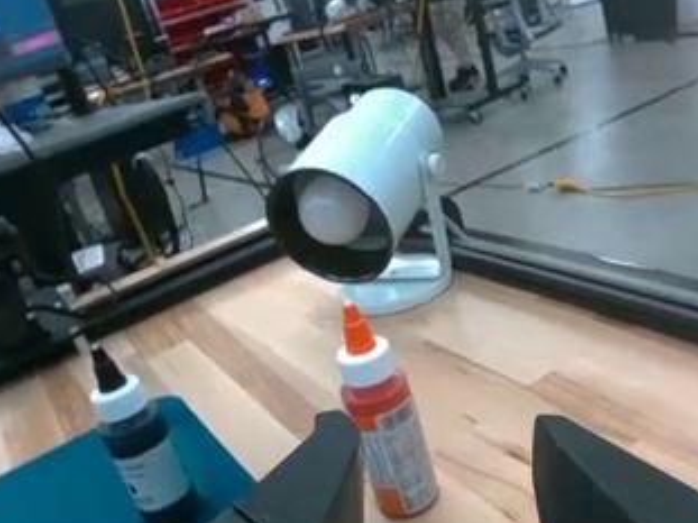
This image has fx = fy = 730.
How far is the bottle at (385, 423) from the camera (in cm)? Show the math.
True span: about 11.9 cm
Endpoints: (345, 305), (416, 513)
Span in the image = sqrt((416 - 345)^2 + (513 - 305)^2) = 220 px
Distance = focal length * true span / span in the image = 730 * 11.9 / 220 = 39.5 cm
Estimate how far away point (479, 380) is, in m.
0.50
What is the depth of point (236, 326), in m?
0.69
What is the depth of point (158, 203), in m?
1.87
